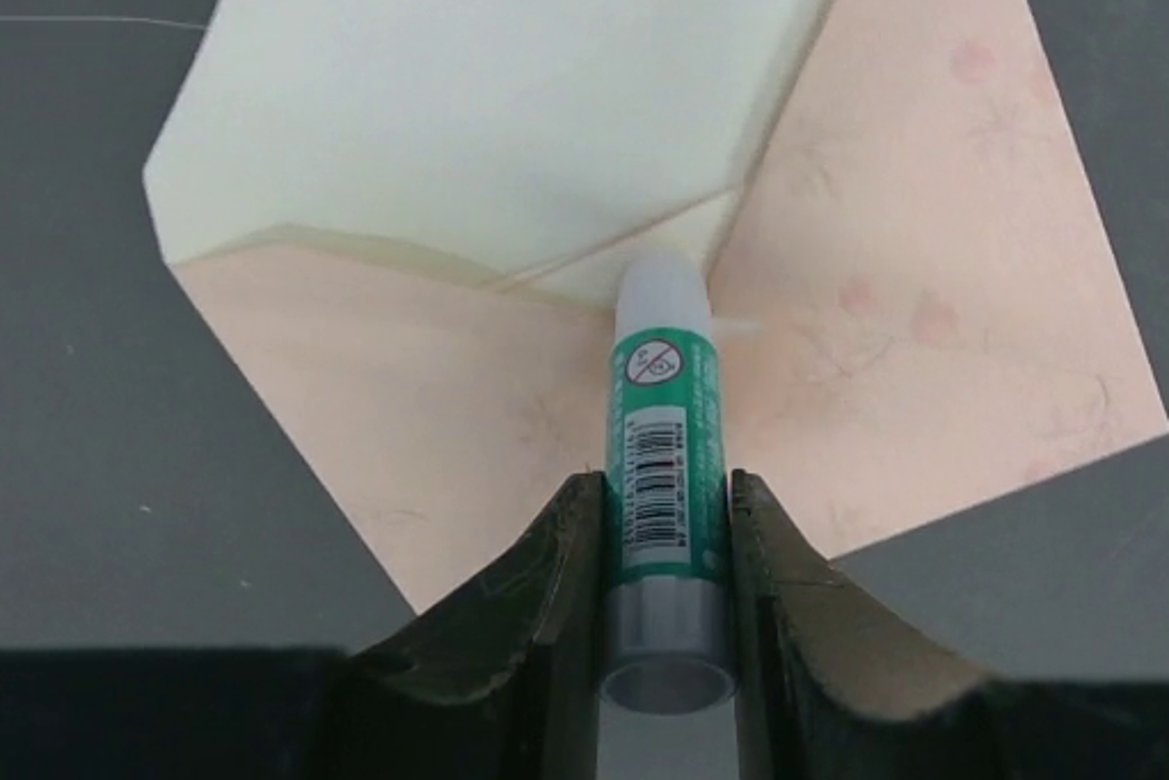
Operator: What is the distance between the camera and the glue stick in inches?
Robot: 4.5
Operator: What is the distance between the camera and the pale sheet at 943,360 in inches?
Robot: 6.8
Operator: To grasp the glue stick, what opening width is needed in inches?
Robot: 0.7
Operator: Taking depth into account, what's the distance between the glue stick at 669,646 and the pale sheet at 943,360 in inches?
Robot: 3.4
